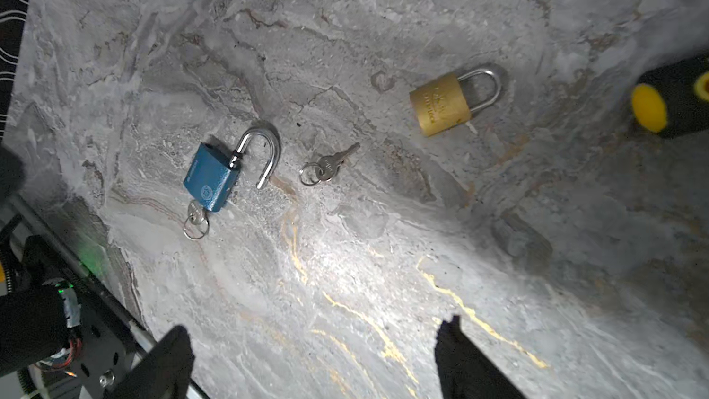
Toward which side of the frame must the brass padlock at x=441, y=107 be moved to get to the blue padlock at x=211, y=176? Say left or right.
Left.
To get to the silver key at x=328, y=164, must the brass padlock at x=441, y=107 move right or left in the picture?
Left.
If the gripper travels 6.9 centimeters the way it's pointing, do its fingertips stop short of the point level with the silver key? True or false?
True.
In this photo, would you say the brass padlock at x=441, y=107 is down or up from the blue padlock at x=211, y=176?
Up.
